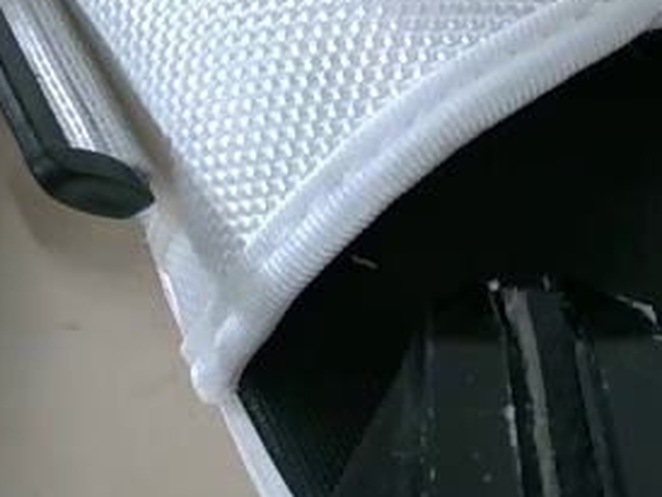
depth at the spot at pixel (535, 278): 4 inches
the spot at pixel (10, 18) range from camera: 4 inches
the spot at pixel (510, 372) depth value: 3 inches
